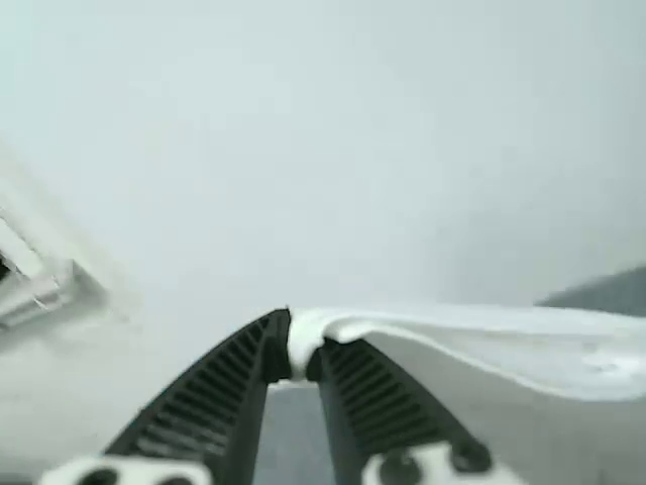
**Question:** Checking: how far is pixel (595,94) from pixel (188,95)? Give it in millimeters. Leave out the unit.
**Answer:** 394

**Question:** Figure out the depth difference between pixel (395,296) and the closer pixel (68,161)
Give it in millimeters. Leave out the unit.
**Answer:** 93

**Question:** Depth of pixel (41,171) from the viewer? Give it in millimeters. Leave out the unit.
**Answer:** 470

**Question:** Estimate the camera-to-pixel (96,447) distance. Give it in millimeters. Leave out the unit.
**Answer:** 697

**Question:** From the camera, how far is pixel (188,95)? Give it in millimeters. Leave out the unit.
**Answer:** 433

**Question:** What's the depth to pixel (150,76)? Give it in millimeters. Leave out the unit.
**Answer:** 422

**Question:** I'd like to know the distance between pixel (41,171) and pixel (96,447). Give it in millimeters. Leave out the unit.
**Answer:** 450

